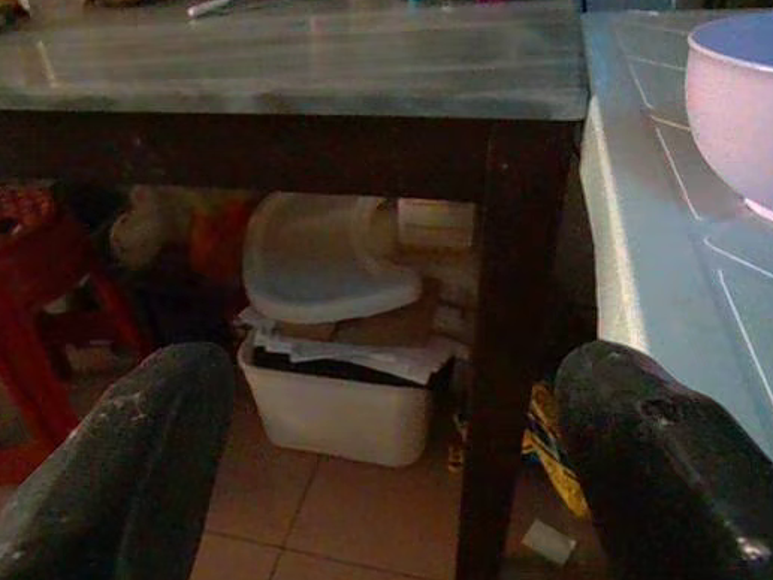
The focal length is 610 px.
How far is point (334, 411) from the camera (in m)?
0.923
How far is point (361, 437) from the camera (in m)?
0.950
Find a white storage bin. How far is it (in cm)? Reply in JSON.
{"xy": [341, 417], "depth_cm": 92.7}
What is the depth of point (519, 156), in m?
0.434
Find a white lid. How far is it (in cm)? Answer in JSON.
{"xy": [311, 268], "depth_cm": 96.4}
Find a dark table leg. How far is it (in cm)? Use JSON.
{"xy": [527, 159], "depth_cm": 43.3}
